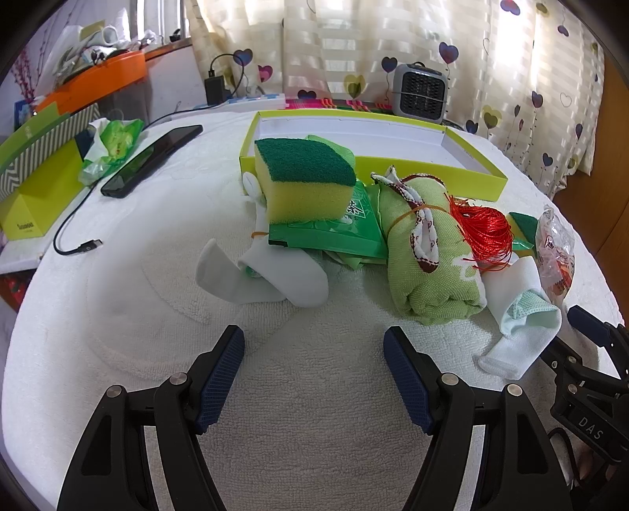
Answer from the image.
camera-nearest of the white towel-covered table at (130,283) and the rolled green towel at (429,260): the rolled green towel
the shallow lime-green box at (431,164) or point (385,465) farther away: the shallow lime-green box at (431,164)
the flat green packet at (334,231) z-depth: 0.133 m
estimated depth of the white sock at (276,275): 0.115 m
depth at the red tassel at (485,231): 0.126 m
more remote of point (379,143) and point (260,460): point (379,143)
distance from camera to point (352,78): 0.458 m
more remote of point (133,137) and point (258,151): point (133,137)
